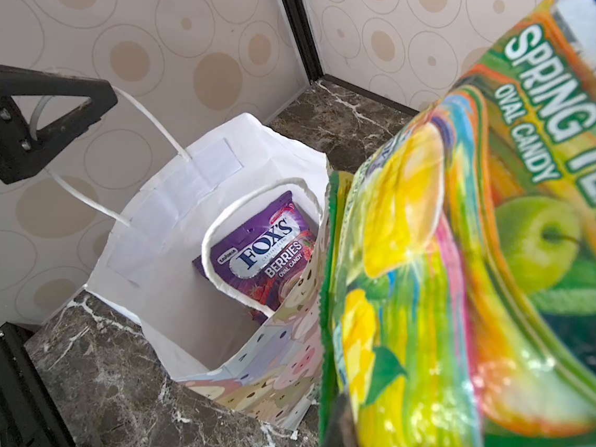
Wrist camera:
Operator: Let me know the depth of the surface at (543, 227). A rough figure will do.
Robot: 6 cm
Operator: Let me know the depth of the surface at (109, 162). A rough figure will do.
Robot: 69 cm
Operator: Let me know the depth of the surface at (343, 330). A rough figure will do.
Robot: 9 cm
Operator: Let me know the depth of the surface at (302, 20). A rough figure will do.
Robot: 76 cm
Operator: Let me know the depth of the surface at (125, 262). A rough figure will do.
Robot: 34 cm
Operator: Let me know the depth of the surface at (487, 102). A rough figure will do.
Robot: 8 cm
